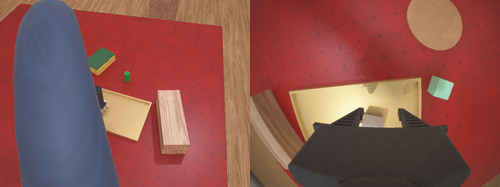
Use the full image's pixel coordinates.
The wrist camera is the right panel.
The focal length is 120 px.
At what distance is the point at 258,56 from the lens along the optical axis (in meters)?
0.175

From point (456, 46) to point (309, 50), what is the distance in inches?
9.31

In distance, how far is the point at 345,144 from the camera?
0.244ft

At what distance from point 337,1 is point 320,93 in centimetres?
14.9

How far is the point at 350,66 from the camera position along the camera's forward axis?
174mm

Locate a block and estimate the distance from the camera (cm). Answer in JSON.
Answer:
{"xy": [440, 87], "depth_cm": 15.0}

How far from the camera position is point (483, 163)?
0.780 ft

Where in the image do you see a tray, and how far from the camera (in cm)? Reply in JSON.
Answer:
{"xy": [354, 97], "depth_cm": 18.4}

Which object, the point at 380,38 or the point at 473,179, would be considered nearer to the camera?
the point at 380,38

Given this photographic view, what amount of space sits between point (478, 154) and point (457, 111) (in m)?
0.197

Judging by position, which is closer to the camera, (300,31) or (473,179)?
(300,31)

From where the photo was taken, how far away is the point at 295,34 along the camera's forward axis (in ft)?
0.529

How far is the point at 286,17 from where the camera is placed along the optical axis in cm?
15.2

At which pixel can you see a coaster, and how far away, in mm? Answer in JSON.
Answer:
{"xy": [434, 21], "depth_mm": 143}

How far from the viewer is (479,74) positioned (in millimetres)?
165

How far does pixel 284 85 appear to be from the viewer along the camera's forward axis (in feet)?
0.622

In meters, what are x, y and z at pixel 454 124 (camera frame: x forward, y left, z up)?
(0.195, -0.149, -0.062)

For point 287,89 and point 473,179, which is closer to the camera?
point 287,89

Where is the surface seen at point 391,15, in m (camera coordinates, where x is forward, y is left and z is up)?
(0.149, -0.023, 0.111)

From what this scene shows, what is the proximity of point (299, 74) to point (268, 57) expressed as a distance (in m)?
0.097
